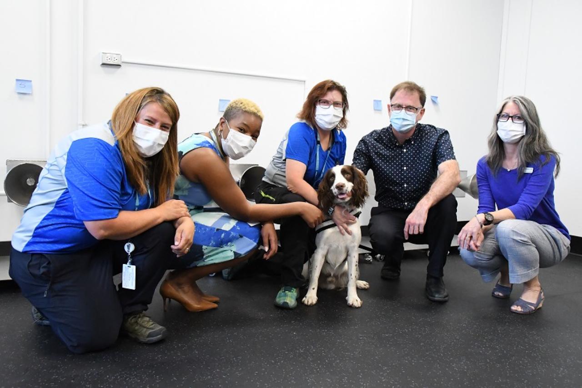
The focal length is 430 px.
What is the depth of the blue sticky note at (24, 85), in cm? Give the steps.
Endpoints: (14, 86), (32, 86)
True size ~ 11.2 cm
Size in the image = 32 - 14 = 18 px
Depth = focal length * true size / size in the image = 430 * 11.2 / 18 = 267.6 cm
